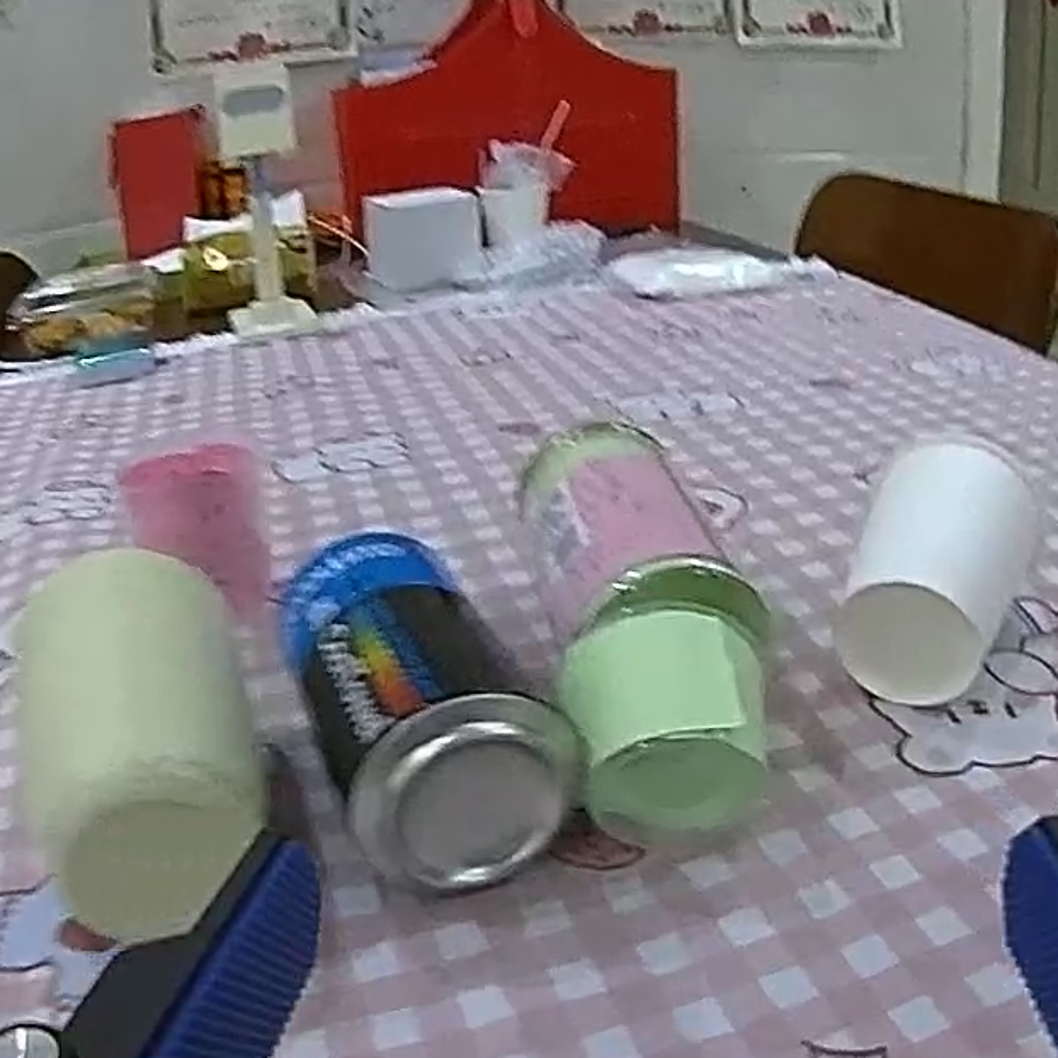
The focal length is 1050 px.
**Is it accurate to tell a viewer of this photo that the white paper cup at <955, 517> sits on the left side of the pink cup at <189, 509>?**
no

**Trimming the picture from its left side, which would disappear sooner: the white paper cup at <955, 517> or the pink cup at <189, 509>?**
the pink cup

